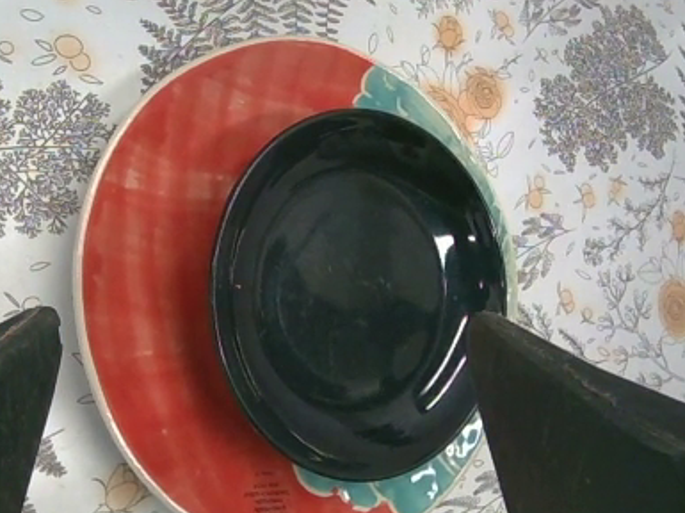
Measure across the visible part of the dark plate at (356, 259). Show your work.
Real size ≈ 14.5 cm
Edge pixels: (303, 465), (406, 121)
Apparent size = √((406 - 303)² + (465 - 121)²) = 359 px
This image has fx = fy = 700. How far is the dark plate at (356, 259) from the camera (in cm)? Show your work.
Distance = focal length · real size / apparent size = 700 · 14.5 / 359 = 28.3 cm
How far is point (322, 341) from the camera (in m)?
0.286
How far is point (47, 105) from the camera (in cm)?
27.5
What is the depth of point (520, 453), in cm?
12.0
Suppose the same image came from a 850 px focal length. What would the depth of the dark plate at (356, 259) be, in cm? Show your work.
Distance = focal length · real size / apparent size = 850 · 14.5 / 359 = 34.3 cm
